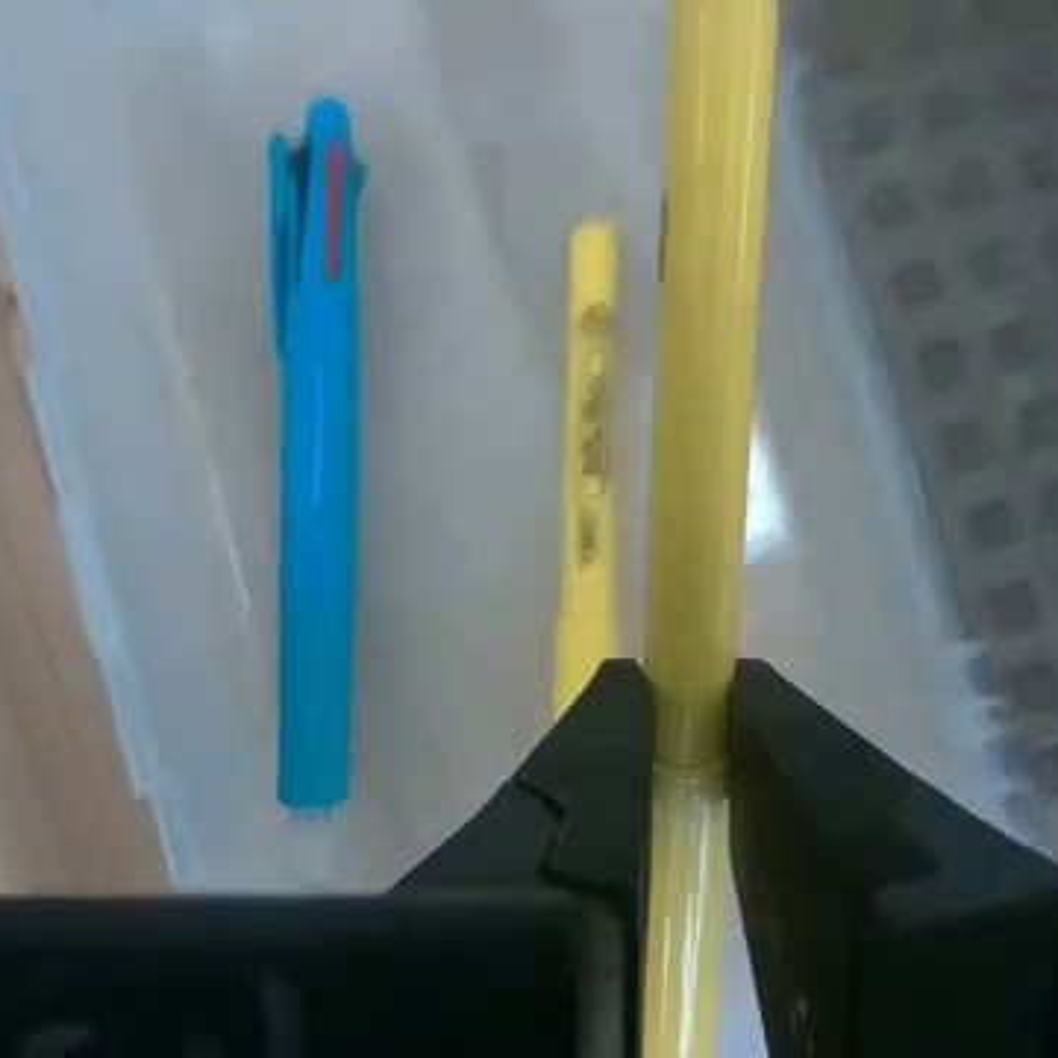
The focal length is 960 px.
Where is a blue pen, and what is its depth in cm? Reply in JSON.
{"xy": [312, 442], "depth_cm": 17.8}
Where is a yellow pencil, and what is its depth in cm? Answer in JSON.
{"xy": [706, 354], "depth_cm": 9.0}
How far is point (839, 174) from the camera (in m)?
0.195
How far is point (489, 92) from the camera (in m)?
0.196
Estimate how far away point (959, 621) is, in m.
0.191
